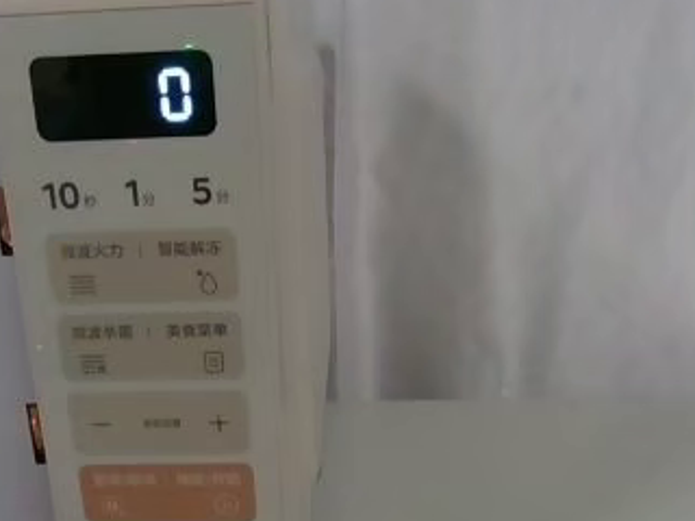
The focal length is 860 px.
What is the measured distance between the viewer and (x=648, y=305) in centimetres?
62.2

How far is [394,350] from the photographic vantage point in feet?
2.084

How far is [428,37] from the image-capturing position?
574 mm

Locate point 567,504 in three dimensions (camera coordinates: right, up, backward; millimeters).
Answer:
(112, -124, -433)

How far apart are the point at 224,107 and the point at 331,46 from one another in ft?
1.122

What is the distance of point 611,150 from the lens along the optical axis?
1.948 feet

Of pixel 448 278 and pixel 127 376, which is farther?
pixel 448 278

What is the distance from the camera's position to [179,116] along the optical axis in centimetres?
24.7

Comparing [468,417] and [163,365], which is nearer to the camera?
[163,365]

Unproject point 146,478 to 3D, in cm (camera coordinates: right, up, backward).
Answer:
(-6.7, -7.3, -28.0)

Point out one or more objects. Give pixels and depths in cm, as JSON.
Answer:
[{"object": "display", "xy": [174, 94], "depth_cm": 24.5}]

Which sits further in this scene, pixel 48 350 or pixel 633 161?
pixel 633 161

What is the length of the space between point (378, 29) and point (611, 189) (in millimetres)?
193

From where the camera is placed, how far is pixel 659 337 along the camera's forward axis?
0.628 metres

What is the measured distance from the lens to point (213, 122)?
0.248 m

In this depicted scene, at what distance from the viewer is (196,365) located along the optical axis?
0.269 meters

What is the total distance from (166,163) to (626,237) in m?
0.436

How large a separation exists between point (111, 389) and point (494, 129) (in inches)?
15.19
